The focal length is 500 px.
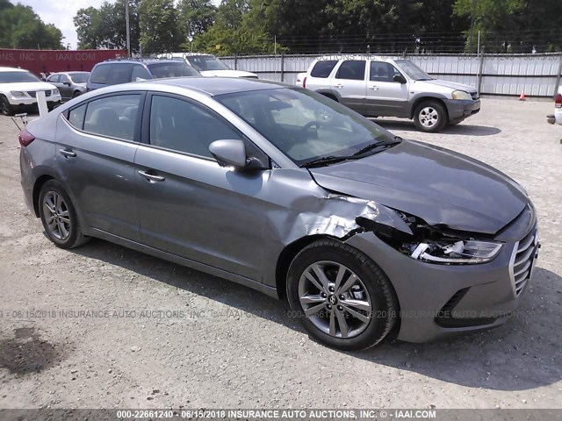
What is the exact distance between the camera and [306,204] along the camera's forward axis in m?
3.17

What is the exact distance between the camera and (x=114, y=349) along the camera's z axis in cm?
329

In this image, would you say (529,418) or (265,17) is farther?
(265,17)

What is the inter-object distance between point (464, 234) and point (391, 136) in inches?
63.0

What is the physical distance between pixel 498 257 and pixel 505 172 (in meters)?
5.26

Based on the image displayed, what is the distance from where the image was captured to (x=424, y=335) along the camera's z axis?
2.96 m

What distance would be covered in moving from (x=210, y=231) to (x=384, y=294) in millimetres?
1345

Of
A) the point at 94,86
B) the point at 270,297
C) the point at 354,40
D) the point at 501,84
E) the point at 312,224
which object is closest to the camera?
the point at 312,224

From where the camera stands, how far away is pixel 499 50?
87.8 feet

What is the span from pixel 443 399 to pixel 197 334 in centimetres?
163

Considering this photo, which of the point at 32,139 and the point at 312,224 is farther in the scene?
the point at 32,139

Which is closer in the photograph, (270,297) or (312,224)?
(312,224)

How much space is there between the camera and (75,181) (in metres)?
4.43

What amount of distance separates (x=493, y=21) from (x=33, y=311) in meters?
43.6

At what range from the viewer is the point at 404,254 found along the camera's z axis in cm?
287

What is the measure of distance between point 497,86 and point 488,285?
748 inches

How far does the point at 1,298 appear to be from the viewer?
13.1ft

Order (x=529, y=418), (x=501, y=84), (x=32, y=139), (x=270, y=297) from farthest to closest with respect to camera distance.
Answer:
1. (x=501, y=84)
2. (x=32, y=139)
3. (x=270, y=297)
4. (x=529, y=418)

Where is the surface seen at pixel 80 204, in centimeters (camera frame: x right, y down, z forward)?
(-179, -5, 446)

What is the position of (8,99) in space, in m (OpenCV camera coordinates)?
(-8.56, -3.49, 15.70)

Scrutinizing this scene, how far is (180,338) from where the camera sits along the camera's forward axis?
339 centimetres

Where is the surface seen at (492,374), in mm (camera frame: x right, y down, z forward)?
(1256, 974, 2973)

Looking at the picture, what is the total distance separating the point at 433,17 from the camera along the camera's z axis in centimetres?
4353
